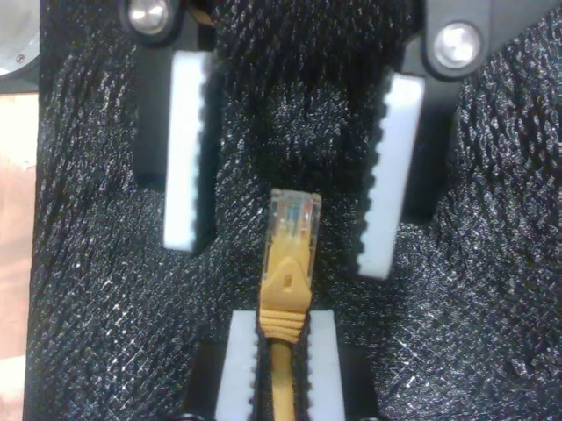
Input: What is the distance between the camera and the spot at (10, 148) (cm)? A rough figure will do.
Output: 49
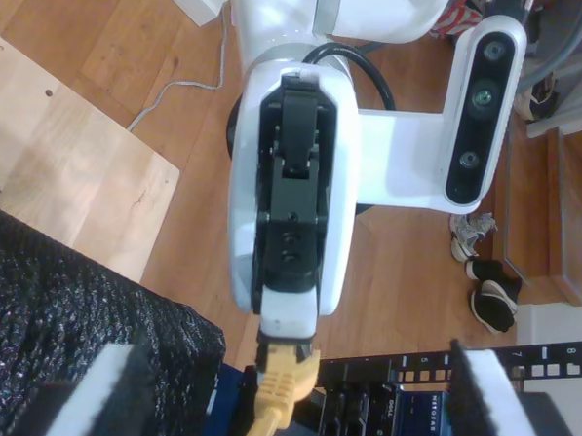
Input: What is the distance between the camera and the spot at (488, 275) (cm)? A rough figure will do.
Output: 302
